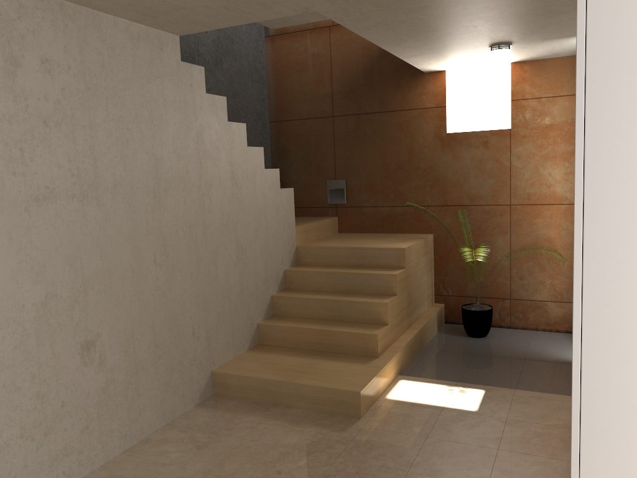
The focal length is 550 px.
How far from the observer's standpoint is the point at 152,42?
340 centimetres

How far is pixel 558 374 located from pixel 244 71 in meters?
4.12

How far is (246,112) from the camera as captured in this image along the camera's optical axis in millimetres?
5824

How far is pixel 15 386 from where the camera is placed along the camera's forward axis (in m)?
2.60

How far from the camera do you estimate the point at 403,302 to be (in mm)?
4681

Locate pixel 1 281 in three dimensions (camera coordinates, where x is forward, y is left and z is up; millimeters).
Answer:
(2532, 1454, -193)

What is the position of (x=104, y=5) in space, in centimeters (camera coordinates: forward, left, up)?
(293, 114, 124)

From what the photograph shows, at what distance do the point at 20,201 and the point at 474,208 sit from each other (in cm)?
406

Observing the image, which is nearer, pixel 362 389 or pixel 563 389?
pixel 362 389

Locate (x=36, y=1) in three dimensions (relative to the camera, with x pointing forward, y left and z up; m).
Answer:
(2.67, 1.37, 1.15)

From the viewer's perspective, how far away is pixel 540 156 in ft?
16.7

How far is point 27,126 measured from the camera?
2640 mm

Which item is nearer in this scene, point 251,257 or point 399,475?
point 399,475

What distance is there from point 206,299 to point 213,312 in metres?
0.12

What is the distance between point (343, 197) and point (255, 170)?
5.53 feet

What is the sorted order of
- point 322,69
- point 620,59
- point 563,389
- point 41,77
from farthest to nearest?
point 322,69 → point 563,389 → point 41,77 → point 620,59

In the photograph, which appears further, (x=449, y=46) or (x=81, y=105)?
(x=449, y=46)

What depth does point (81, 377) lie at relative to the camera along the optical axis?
295 cm

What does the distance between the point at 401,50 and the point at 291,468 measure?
10.4 ft

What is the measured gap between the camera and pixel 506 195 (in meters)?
5.26

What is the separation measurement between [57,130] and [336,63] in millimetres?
3622

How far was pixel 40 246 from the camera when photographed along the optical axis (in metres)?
2.71

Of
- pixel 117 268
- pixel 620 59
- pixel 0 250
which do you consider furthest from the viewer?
pixel 117 268
